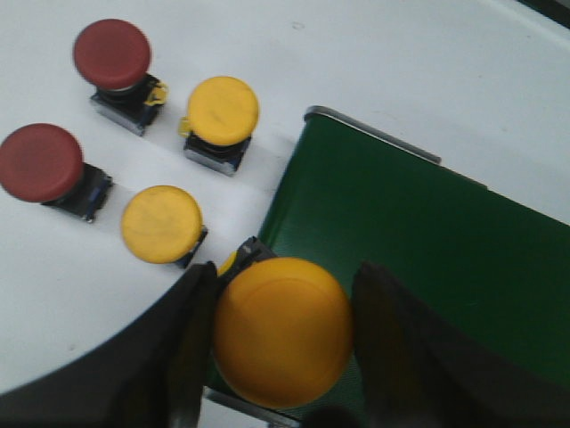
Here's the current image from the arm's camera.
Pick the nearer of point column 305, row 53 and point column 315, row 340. point column 315, row 340
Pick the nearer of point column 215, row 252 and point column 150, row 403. point column 150, row 403
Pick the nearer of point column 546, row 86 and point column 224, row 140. point column 224, row 140
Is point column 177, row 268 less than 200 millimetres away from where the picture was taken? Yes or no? no
